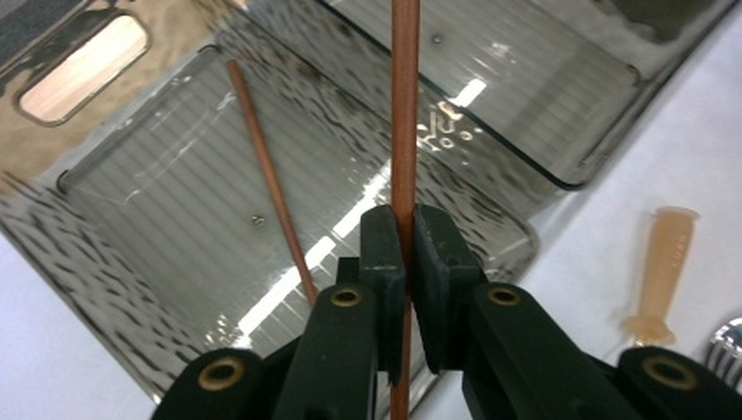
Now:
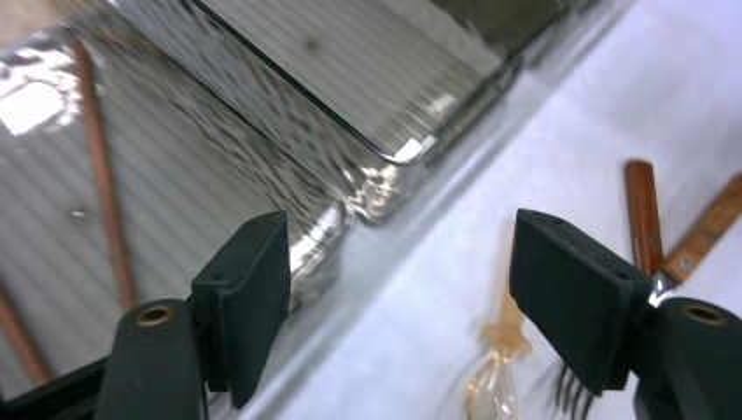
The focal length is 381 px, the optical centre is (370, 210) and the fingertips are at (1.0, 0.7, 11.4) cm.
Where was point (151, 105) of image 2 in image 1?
[301, 118]
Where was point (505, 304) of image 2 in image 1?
[643, 295]
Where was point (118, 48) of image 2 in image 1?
[264, 63]
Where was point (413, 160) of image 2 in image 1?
[583, 181]
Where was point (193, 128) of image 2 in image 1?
[346, 141]
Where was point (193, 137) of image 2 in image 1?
[343, 147]
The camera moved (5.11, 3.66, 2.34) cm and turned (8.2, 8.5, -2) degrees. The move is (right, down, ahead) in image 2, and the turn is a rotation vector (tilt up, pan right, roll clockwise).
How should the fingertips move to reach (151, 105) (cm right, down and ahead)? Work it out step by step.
Match in image 1: (301, 118)
Lens distortion: small
Without the rotation = (301, 118) rotated by (-8.2, -8.5, 2) degrees = (245, 169)
Parallax in x = 245 - 151 = 94 px
Pixels from centre = 245 - 370 = -125 px
Depth = (focal length × move right - pixels from centre × move ahead) / parallax = (381 × 5.11 - (-125) × 2.34) / 94 = (1946.91 - (-292.5)) / 94 = 2239.41 / 94 = 23.8 cm
Right of the camera = (x - centre x) × depth / focal length = (151 - 370) × 23.8 / 381 = -13.7 cm
Down from the camera = (y - centre y) × depth / focal length = (105 - 210) × 23.8 / 381 = -6.6 cm
Offset = (right, down, depth) - fingertips = (-13.7, -6.6, 23.8) - (1.0, 0.7, 11.4) = (-14.7, -7.3, 12.4) cm
Between the fingers? no
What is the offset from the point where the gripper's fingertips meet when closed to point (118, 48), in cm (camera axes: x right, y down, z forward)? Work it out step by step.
Match in image 1: (264, 63)
Lens distortion: small
Without the rotation = (264, 63) rotated by (-8.2, -8.5, 2) degrees = (211, 112)
Parallax in x = 211 - 118 = 93 px
Pixels from centre = 211 - 370 = -159 px
Depth = (focal length × move right - pixels from centre × move ahead) / parallax = (381 × 5.11 - (-159) × 2.34) / 93 = (1946.91 - (-372.06)) / 93 = 2318.97 / 93 = 24.9 cm
Right of the camera ≈ -16.7 cm
Down from the camera ≈ -10.7 cm
Offset = (right, down, depth) - fingertips = (-16.7, -10.7, 24.9) - (1.0, 0.7, 11.4) = (-17.7, -11.4, 13.5) cm
Between the fingers? no
